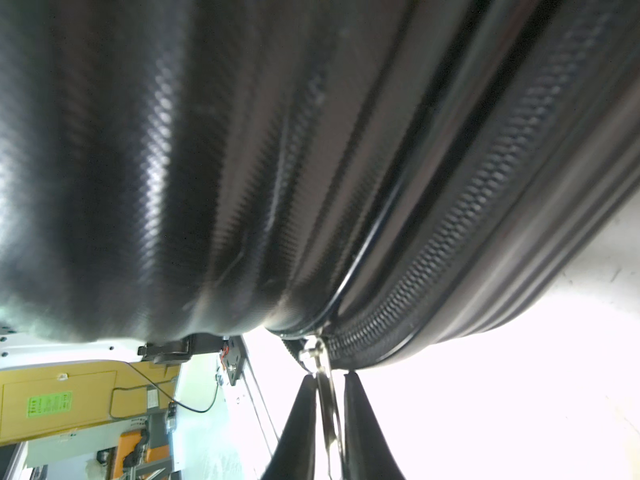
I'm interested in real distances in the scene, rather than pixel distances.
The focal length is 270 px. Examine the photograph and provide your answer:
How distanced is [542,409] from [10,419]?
1.611 m

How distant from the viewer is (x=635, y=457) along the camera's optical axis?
0.111 metres

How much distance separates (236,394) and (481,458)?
425mm

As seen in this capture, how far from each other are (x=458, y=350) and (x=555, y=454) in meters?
0.060

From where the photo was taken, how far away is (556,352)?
13.5cm

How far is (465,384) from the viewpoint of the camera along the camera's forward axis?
17.1 centimetres

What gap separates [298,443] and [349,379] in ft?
0.086

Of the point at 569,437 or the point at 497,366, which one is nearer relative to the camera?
the point at 569,437

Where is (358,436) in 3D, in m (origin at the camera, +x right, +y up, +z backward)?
(0.010, -0.045, -0.067)

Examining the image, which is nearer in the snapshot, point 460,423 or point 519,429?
point 519,429

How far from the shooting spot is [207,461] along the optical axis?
56.4 cm

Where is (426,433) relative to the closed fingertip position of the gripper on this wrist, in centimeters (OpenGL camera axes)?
(7.2, -7.7, -9.3)

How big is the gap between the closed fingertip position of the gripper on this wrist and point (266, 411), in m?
0.347

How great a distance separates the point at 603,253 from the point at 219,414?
61.4cm

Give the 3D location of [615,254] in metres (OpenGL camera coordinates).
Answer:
(0.137, -0.006, -0.121)

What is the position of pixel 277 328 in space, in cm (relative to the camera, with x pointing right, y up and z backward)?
(-1.5, -2.9, -9.6)

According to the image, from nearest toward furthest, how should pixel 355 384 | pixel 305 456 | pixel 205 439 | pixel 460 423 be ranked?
1. pixel 305 456
2. pixel 355 384
3. pixel 460 423
4. pixel 205 439

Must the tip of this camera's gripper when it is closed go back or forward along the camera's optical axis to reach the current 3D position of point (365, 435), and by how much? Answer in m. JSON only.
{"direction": "back", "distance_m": 0.028}

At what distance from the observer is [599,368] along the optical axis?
0.401ft

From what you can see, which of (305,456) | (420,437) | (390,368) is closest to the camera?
(305,456)

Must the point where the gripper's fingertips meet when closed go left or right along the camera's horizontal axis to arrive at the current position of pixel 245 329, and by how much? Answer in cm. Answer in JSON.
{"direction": "left", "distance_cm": 2.7}

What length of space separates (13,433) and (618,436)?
1.680 metres

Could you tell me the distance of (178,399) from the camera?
0.846 m

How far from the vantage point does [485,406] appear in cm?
16.0

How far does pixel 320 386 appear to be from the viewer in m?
0.088

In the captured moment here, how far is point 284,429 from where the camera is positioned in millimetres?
71

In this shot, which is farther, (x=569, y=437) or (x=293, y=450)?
(x=569, y=437)
